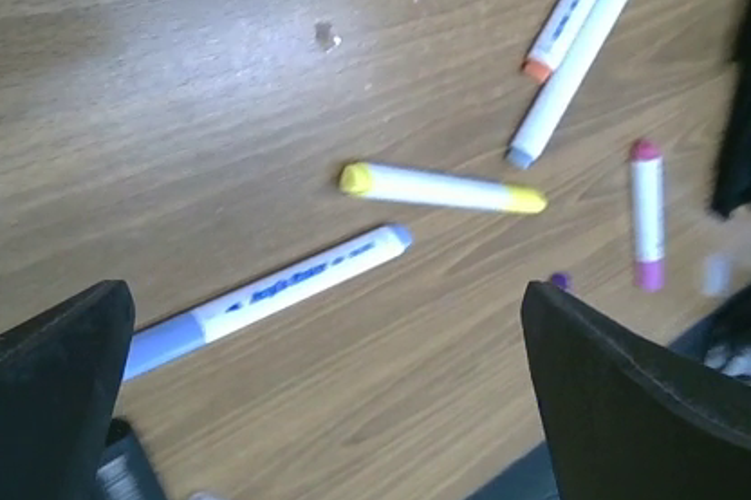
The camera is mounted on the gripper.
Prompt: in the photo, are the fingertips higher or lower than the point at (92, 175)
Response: Lower.

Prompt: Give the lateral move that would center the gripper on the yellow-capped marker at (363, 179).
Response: 1.0 cm right.

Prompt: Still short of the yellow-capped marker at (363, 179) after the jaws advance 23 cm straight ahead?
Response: No.

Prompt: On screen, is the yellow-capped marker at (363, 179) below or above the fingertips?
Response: Above.

